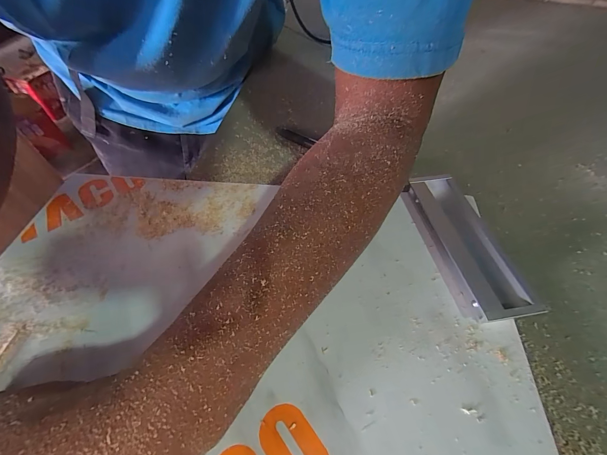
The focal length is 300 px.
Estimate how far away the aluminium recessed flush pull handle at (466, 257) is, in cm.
22.5
